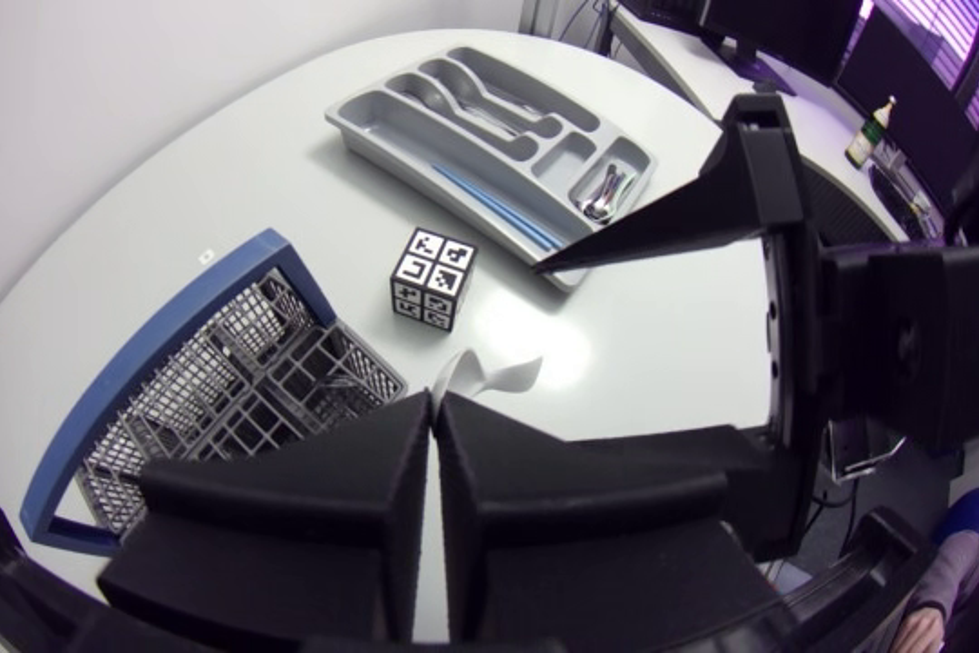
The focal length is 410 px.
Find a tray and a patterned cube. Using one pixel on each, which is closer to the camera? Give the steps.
Tray: pixel (475, 109), depth: about 55.6 cm
Patterned cube: pixel (436, 265), depth: about 35.0 cm
Compare the depths: 35.0 < 55.6
Answer: patterned cube
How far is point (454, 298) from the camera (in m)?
0.335
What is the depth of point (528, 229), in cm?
44.3
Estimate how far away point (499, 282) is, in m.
0.415
